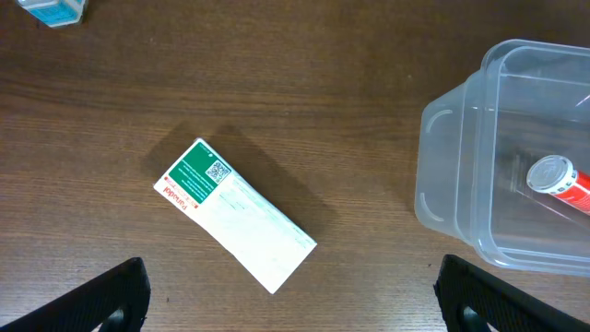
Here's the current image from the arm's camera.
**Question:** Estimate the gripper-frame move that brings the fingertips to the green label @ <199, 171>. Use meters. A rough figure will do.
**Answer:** Left: 0.07 m, down: 0.03 m and forward: 0.13 m

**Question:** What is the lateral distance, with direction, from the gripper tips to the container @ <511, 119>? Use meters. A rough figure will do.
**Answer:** Right: 0.20 m

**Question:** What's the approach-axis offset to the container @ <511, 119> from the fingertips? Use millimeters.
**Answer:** 196 mm

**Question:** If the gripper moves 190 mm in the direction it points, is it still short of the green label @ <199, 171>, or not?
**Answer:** No

